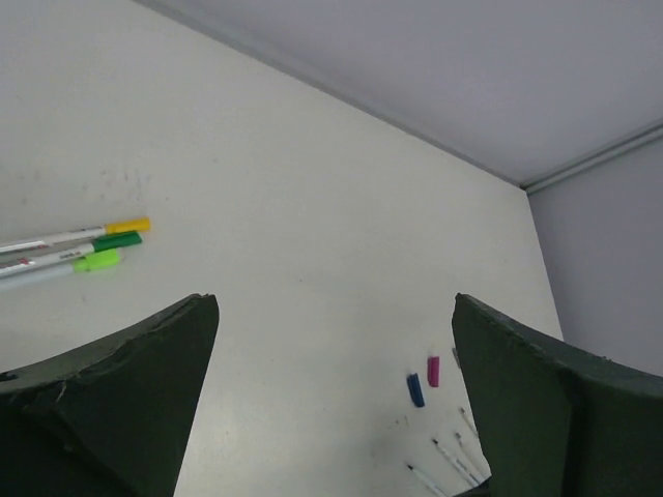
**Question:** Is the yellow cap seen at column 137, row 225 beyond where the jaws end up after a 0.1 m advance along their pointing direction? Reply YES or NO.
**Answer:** YES.

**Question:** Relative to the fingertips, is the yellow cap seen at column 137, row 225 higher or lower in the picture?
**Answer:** Higher.

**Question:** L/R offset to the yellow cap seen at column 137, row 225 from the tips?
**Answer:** Left by 18.1 cm.

